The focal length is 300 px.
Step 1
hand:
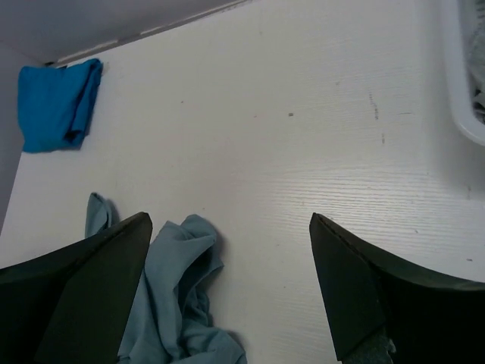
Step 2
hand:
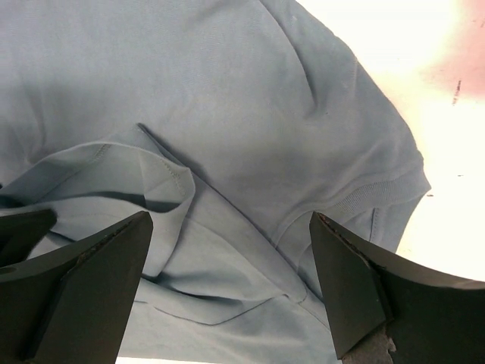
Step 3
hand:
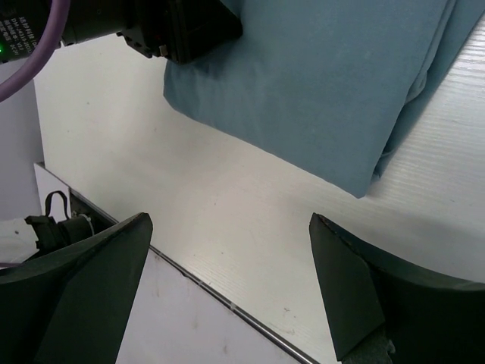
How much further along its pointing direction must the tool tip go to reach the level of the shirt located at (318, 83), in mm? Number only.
141
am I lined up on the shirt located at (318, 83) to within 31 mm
No.
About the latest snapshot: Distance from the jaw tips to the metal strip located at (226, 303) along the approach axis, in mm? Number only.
55
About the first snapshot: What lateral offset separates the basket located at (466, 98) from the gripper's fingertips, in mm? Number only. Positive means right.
+183
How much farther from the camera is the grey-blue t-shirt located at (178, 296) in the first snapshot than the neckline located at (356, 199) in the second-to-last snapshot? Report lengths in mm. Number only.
161
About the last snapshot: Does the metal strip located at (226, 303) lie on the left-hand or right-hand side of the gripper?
left
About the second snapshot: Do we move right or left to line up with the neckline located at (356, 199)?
right
